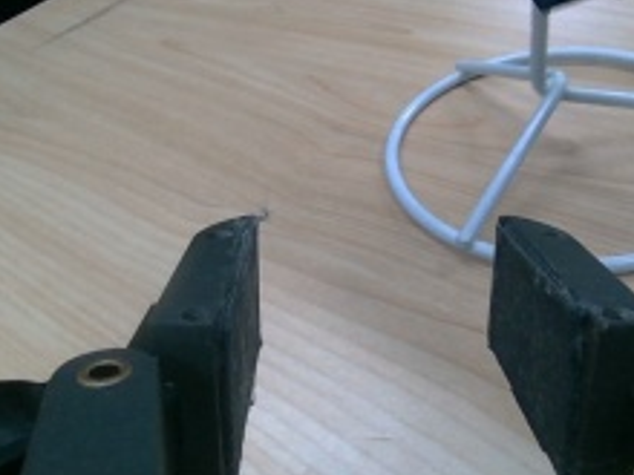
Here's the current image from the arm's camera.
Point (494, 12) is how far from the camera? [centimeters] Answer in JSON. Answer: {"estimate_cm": 32.8}
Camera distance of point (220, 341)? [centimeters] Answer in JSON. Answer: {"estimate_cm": 7.3}
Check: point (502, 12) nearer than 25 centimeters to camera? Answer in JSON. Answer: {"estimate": false}
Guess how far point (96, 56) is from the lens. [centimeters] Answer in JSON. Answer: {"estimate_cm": 39.1}
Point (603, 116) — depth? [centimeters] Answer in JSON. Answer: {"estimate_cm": 25.1}
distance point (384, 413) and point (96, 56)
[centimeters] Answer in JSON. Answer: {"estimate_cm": 31.1}
